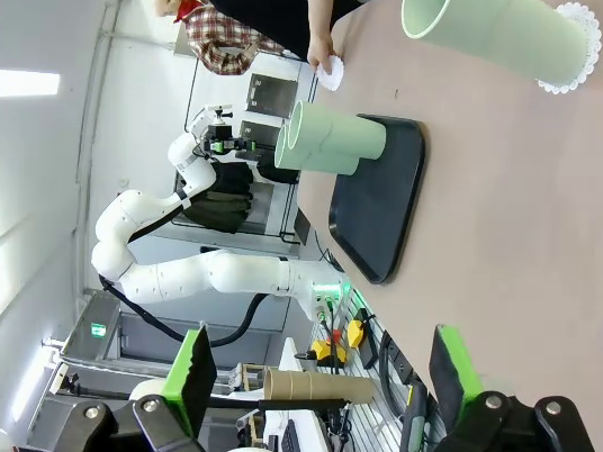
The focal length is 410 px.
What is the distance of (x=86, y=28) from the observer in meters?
3.254

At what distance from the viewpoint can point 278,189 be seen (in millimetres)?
4862

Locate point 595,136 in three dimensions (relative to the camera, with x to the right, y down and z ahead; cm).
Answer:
(24.7, -7.6, 27.5)

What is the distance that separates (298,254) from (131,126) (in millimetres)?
2396

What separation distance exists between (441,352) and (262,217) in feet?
15.931

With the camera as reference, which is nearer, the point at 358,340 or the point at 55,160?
the point at 358,340

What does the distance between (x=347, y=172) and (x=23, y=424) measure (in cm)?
362.1

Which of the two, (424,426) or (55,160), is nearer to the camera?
(424,426)

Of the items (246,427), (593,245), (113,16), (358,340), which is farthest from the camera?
(113,16)

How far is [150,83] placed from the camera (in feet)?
13.310

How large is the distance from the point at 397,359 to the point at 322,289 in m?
0.381

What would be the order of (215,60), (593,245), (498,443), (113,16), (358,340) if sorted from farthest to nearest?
(113,16) → (215,60) → (358,340) → (593,245) → (498,443)

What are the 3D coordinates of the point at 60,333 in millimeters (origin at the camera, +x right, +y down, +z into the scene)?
(-2608, 1153, 3765)

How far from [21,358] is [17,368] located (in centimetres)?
11.1

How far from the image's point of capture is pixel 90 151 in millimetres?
4086

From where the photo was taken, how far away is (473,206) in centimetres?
44.0

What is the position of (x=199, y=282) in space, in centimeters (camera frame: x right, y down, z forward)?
(-27.7, 15.4, 107.9)

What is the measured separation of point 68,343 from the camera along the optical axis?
3.693 meters

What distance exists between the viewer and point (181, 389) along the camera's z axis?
0.349 feet

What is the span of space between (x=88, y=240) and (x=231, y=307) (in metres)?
1.925

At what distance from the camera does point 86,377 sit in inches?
131.99

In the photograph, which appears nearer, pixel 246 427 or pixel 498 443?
pixel 498 443

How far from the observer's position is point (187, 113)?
4226mm
